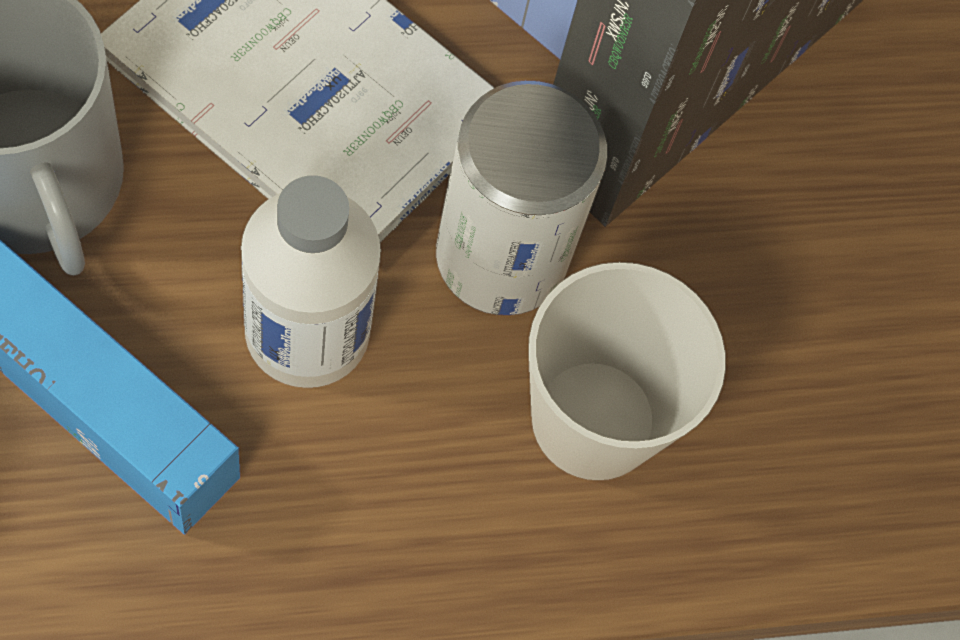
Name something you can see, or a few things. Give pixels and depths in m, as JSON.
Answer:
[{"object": "cup", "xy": [620, 368], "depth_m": 0.871}, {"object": "bottle", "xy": [309, 283], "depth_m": 0.762}]

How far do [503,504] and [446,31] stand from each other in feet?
0.848

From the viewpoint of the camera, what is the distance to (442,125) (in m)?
0.902

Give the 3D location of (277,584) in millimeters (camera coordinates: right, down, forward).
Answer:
(-93, 121, 819)

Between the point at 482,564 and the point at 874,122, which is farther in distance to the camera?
the point at 874,122

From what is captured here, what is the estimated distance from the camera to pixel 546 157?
30.67 inches

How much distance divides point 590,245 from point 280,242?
20.1 centimetres

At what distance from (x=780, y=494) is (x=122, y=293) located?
0.332 m

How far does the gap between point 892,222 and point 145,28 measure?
39.5cm

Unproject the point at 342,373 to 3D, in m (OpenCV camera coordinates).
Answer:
(-0.066, 0.026, 0.855)

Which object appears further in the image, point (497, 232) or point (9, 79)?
point (9, 79)

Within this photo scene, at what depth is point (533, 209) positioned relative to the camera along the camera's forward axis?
2.531 ft

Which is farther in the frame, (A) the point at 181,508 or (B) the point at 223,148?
(B) the point at 223,148

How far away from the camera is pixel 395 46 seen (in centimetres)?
91.7

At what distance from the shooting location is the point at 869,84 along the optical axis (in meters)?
0.955

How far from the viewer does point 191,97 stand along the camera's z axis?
0.893m

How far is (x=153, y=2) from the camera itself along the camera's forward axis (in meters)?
0.912

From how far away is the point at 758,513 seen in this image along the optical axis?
85.6 cm
